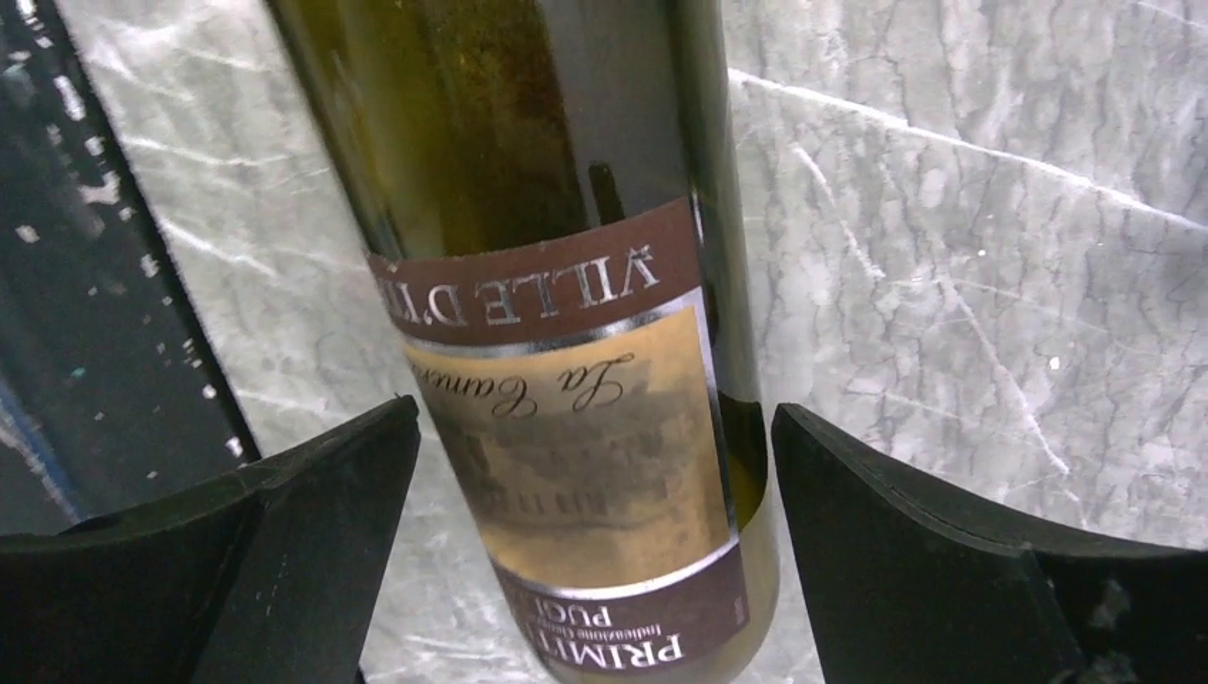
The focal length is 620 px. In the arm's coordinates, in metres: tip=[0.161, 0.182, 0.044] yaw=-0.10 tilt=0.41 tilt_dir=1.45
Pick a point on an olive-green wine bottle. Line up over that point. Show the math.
Olive-green wine bottle: at (522, 117)
Where the gripper would land: (591, 416)
Error right in the image ≈ -0.008 m
Error up in the image ≈ 0.073 m
Image right, in the arm's axes = (cos(yaw), sin(yaw)) = (cos(-0.10), sin(-0.10)) = (0.995, -0.100)
Image up, in the arm's axes = (-sin(yaw), cos(yaw)) = (0.100, 0.995)
Move = error right × image right + error up × image up = -0.008 × (0.995, -0.100) + 0.073 × (0.100, 0.995) = (-0.001, 0.073) m
Target = tip + move = (0.161, 0.182) + (-0.001, 0.073) = (0.160, 0.255) m
Distance to move = √((-0.001)² + 0.073²) = 0.073 m
Lined up before the move (within 0.02 m)? 0.073 ≥ 0.02, so no
